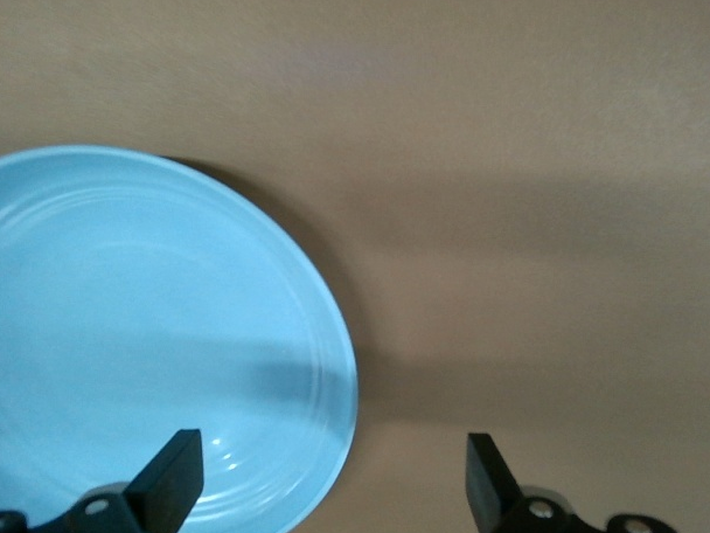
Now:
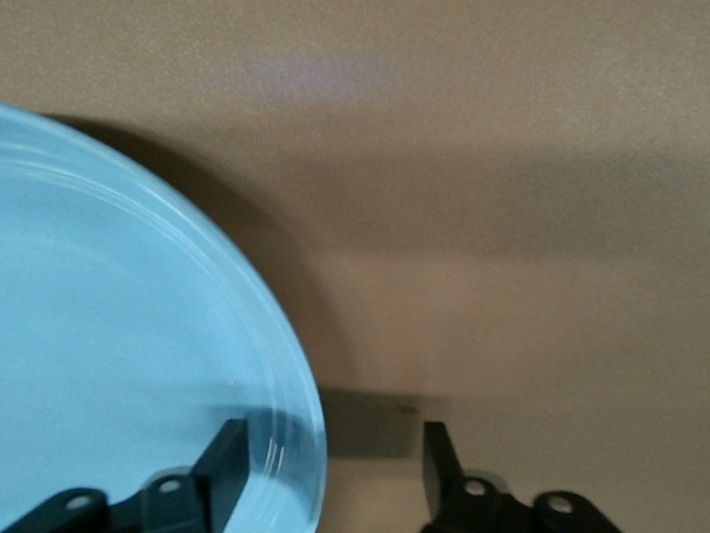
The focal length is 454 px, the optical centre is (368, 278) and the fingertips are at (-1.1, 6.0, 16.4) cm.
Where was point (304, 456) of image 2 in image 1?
[340, 403]
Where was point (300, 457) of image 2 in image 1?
[337, 404]
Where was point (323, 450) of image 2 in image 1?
[356, 396]
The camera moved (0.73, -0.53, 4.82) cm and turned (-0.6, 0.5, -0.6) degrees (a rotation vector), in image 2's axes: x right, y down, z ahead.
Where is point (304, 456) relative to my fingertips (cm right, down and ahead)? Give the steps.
In image 1: (340, 403)
Lens distortion: small
With the camera's turn undone = (340, 403) rotated by (0.6, -0.5, 0.6) degrees = (335, 398)
Parallax in y = 398 - 456 = -58 px
Pixels from centre = 398 - 278 = 120 px
Depth = (focal length · move down - pixels from centre · move ahead) / parallax = (454 · (-0.53) - 120 · 4.82) / (-58) = (-240.62 - 578.4) / (-58) = -819.02 / (-58) = 14.1 cm
Right of the camera = (x - centre x) · depth / focal length = (304 - 368) · 14.1 / 454 = -2.0 cm
Down from the camera = (y - centre y) · depth / focal length = (456 - 278) · 14.1 / 454 = 5.5 cm
From the fingertips = (right, down, depth) - fingertips = (-2.0, 5.5, 14.1) - (-1.1, 6.0, 16.4) = (-0.9, -0.5, -2.3) cm
Would closing now pinch that exact spot? yes
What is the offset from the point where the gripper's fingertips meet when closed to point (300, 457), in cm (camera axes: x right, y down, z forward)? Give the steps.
In image 1: (337, 404)
Lens distortion: small
With the camera's turn undone = (337, 404) rotated by (0.6, -0.5, 0.6) degrees = (332, 399)
Parallax in y = 399 - 457 = -58 px
Pixels from centre = 399 - 278 = 121 px
Depth = (focal length · move down - pixels from centre · move ahead) / parallax = (454 · (-0.53) - 121 · 4.82) / (-58) = (-240.62 - 583.22) / (-58) = -823.84 / (-58) = 14.2 cm
Right of the camera = (x - centre x) · depth / focal length = (300 - 368) · 14.2 / 454 = -2.1 cm
Down from the camera = (y - centre y) · depth / focal length = (457 - 278) · 14.2 / 454 = 5.6 cm
From the fingertips = (right, down, depth) - fingertips = (-2.1, 5.6, 14.2) - (-1.1, 6.0, 16.4) = (-1.0, -0.4, -2.2) cm
Would closing now pinch that exact spot? yes
